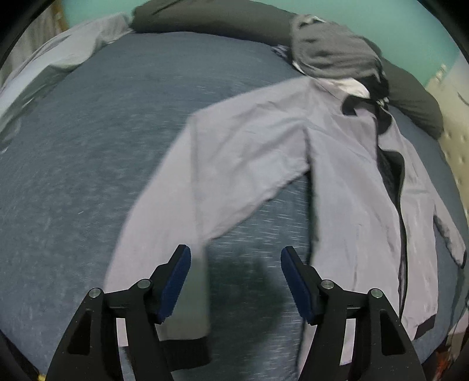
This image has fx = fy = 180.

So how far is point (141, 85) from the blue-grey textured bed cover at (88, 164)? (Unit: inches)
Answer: 9.7 in
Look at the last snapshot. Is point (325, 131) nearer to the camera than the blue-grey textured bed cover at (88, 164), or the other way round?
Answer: the blue-grey textured bed cover at (88, 164)
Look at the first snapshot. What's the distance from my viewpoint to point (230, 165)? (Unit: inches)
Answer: 9.5 in
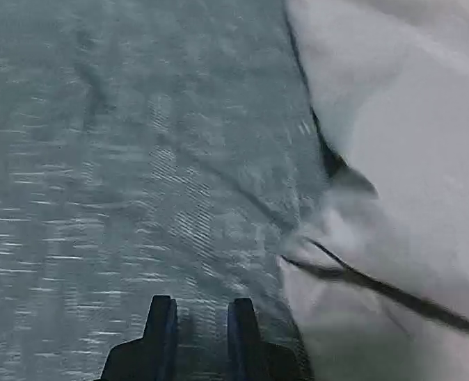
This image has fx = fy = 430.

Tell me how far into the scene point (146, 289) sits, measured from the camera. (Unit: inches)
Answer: 6.6 in
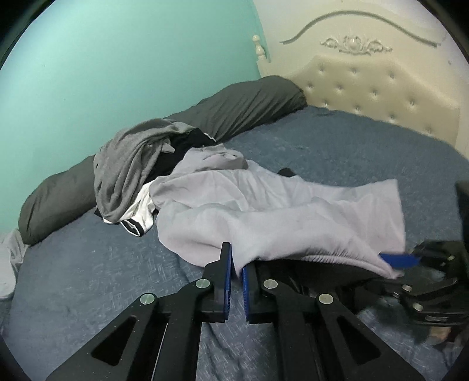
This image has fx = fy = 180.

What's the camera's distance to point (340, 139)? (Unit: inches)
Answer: 22.8 in
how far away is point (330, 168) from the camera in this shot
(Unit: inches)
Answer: 18.7 in
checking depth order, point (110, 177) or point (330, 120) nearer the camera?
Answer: point (110, 177)
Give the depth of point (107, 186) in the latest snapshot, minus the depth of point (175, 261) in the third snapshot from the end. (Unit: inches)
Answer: 16.6 in
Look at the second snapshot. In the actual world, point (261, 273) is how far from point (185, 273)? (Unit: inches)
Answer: 1.2 in
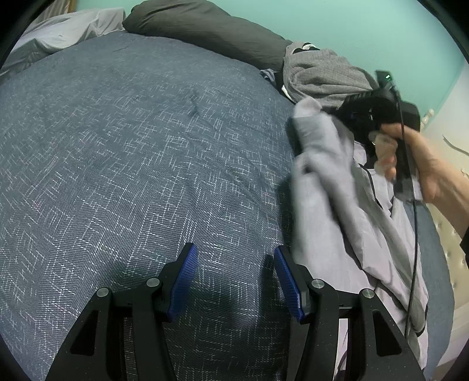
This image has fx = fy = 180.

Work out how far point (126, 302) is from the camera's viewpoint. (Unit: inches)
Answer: 2.5 in
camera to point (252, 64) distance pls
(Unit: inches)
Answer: 21.7 in
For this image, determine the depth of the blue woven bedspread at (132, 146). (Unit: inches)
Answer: 6.1 in
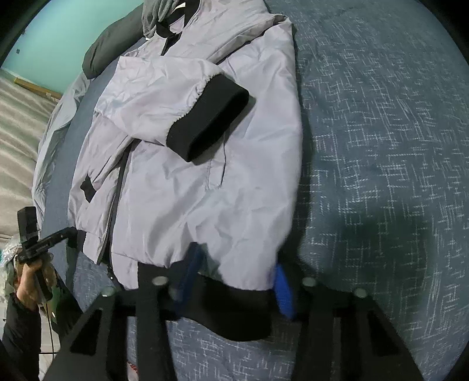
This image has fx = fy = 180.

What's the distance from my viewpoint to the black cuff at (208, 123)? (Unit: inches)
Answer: 5.9 in
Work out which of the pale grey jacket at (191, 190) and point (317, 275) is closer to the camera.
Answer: point (317, 275)
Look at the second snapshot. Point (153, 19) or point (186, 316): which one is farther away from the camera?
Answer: point (153, 19)
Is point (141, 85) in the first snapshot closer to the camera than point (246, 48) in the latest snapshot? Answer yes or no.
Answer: no
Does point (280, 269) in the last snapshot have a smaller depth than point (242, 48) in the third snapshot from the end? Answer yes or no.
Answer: yes
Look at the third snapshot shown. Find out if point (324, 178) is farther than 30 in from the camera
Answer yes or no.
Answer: no
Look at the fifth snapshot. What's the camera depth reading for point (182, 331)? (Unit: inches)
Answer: 5.5 in
